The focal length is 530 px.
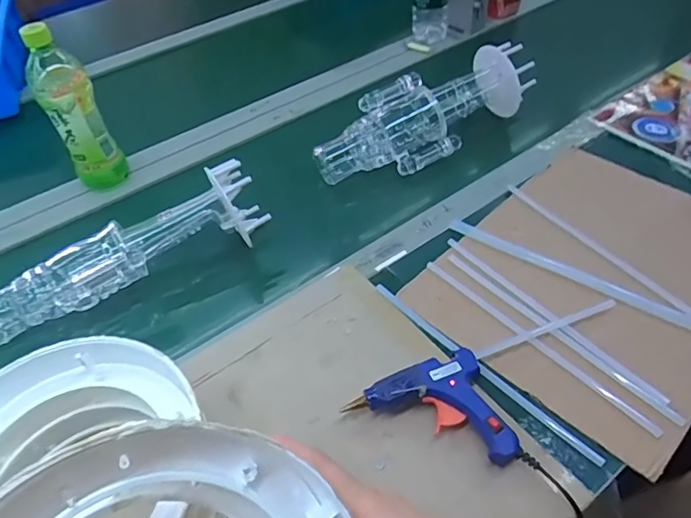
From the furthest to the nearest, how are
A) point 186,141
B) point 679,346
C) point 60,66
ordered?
point 186,141
point 60,66
point 679,346

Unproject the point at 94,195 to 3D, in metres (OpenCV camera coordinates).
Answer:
(-0.353, -0.089, 0.739)

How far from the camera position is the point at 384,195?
0.737 meters

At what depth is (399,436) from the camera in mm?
470

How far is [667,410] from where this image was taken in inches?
18.28

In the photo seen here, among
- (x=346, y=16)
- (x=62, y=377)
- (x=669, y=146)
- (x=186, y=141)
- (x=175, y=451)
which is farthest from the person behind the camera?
(x=346, y=16)

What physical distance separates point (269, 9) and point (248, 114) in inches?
21.17

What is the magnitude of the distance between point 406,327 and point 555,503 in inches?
8.17

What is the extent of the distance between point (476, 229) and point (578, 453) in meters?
0.272

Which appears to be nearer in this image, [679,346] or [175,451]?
[175,451]

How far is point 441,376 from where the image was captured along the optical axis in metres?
0.480

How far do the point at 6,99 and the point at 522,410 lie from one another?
94.0 cm

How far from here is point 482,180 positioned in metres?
0.751

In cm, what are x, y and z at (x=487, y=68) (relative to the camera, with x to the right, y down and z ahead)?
(20.8, -28.0, 77.5)

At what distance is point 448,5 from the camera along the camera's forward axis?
3.247 feet

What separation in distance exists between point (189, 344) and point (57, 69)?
37.3cm

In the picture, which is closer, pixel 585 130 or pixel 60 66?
pixel 60 66

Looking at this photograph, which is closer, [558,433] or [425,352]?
[558,433]

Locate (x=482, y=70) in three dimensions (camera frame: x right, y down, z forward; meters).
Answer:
(0.204, -0.281, 0.785)

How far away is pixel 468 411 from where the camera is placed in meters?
0.454

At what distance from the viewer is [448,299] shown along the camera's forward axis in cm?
57.1

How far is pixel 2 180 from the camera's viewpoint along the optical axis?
3.162 feet

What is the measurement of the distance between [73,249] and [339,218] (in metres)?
0.338
